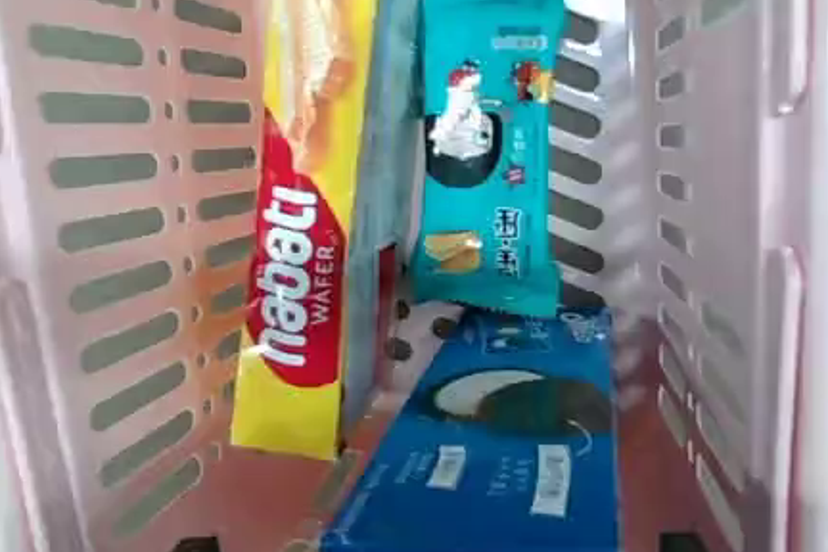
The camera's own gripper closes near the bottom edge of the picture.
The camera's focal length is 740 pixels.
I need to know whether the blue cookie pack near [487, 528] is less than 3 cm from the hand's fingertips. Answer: Yes
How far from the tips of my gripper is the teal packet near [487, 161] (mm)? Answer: 146 mm
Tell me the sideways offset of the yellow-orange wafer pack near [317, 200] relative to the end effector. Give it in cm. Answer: Left: 4 cm
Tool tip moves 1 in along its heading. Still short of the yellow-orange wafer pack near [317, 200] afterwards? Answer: Yes
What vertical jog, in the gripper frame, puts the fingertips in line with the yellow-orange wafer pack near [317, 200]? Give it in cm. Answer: Up: 7 cm
